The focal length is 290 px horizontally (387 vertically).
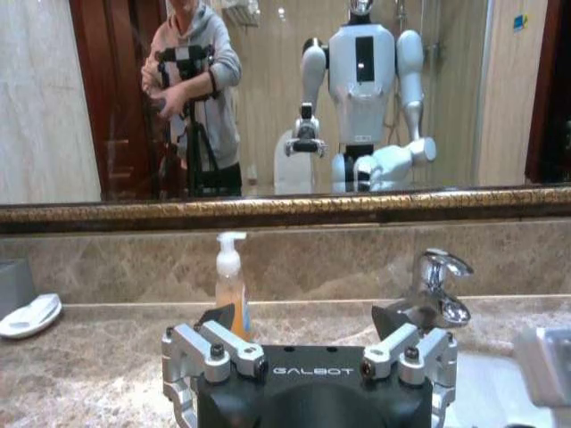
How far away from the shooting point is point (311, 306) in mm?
576

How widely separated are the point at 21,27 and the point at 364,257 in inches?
44.17

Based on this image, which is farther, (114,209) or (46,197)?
(46,197)

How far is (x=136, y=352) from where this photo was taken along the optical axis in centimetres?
49.1

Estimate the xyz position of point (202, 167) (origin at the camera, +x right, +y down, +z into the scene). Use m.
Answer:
(-0.457, -0.193, 1.494)

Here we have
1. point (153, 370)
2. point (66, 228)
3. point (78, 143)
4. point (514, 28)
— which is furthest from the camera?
point (514, 28)

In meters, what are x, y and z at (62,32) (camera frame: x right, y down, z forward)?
(-0.798, -0.485, 1.005)

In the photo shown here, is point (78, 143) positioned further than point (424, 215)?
Yes

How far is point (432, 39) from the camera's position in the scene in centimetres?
250.9

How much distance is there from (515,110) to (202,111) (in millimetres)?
1815

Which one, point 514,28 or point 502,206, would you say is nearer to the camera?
point 502,206

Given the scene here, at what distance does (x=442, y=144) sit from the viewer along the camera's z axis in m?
2.310

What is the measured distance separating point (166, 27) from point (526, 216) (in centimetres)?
159.3

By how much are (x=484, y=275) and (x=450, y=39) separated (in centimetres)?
232.8

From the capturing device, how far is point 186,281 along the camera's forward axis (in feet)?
1.956

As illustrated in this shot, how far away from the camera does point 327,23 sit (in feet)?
8.332

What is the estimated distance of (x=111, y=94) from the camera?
1649mm

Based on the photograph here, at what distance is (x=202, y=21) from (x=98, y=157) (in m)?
0.717

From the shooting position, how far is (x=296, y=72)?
254.9 cm

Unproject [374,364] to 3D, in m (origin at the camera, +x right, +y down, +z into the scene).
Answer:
(0.034, 0.044, 0.115)

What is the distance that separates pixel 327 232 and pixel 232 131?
1051 mm

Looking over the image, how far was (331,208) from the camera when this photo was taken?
549 mm

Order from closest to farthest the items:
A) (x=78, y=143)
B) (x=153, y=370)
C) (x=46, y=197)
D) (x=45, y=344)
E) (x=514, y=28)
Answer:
(x=153, y=370) → (x=45, y=344) → (x=46, y=197) → (x=78, y=143) → (x=514, y=28)
